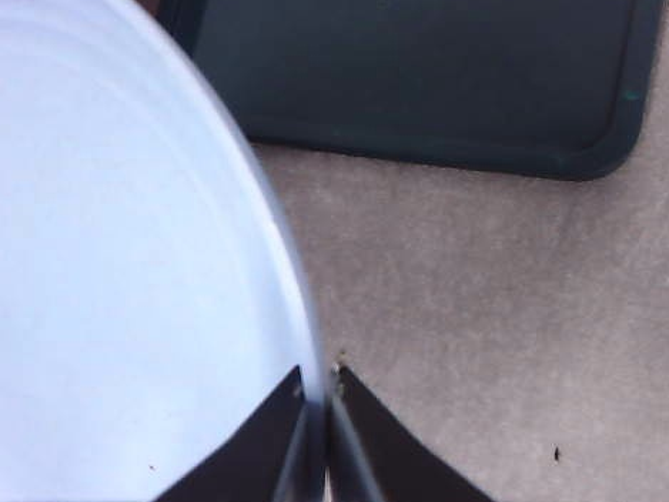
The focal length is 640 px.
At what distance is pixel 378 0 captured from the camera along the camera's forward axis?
34.3 cm

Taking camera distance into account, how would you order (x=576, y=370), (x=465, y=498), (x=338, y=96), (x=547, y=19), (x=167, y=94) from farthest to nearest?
(x=338, y=96)
(x=547, y=19)
(x=576, y=370)
(x=167, y=94)
(x=465, y=498)

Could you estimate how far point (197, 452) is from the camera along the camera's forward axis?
0.539 feet

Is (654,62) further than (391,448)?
Yes

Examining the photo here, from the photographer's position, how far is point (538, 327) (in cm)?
29.1

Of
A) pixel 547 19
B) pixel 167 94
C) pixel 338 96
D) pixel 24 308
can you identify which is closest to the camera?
pixel 167 94

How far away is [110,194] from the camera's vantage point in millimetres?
155

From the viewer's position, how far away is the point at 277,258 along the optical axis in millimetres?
112

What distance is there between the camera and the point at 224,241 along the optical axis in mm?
144

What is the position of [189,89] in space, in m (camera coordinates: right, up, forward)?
(-0.027, 0.030, 0.118)

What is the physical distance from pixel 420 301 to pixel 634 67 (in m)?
0.14

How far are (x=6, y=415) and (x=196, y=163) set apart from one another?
107 millimetres

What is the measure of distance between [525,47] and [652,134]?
0.234ft

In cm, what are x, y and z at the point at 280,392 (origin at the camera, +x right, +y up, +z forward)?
(-1.0, -2.5, 11.4)

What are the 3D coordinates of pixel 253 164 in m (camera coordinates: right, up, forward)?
(-0.014, 0.015, 0.110)

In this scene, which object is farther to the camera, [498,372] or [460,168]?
[460,168]

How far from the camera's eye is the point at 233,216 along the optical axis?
0.459ft

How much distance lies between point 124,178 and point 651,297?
0.23 metres

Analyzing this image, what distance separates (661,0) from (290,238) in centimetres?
26.7

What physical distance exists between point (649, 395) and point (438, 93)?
16.8 centimetres

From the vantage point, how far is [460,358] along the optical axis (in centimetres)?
29.8

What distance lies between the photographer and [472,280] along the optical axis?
30.3 centimetres

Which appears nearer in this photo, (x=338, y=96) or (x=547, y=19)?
(x=547, y=19)
